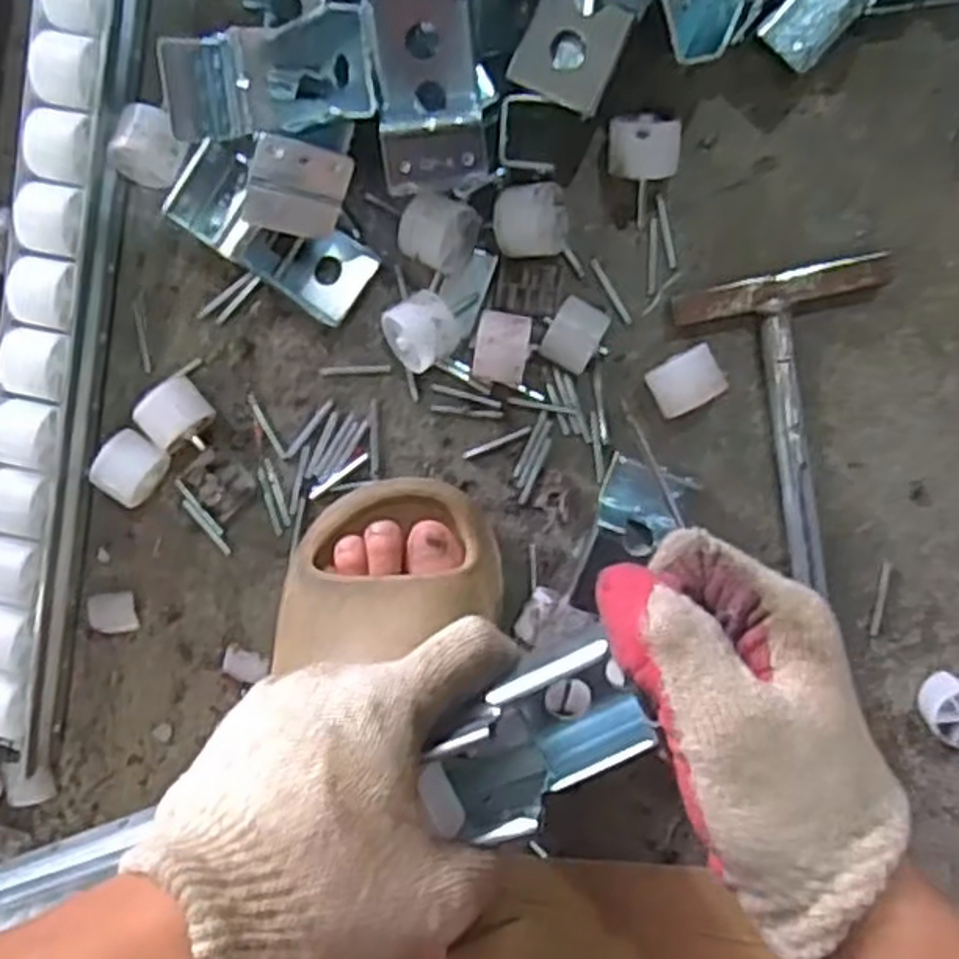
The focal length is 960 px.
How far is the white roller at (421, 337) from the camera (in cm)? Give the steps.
Endpoints: (402, 300), (442, 360)
Actual span ≈ 3.6 cm
Span in the image = √((442 − 402)² + (360 − 300)²) = 72 px
Depth = focal length × actual span ÷ span in the image = 960 × 3.6 ÷ 72 = 48.0 cm
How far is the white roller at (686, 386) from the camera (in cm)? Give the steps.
Endpoints: (654, 399), (718, 364)
Actual span ≈ 3.7 cm
Span in the image = √((718 − 654)² + (399 − 364)²) = 73 px
Depth = focal length × actual span ÷ span in the image = 960 × 3.7 ÷ 73 = 48.7 cm
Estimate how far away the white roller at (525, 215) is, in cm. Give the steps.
Endpoints: (492, 221), (568, 221)
Actual span ≈ 3.8 cm
Span in the image = 568 − 492 = 76 px
Depth = focal length × actual span ÷ span in the image = 960 × 3.8 ÷ 76 = 48.0 cm
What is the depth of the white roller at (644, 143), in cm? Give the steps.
Endpoints: (607, 147), (680, 147)
Actual span ≈ 3.6 cm
Span in the image = 680 − 607 = 73 px
Depth = focal length × actual span ÷ span in the image = 960 × 3.6 ÷ 73 = 47.3 cm
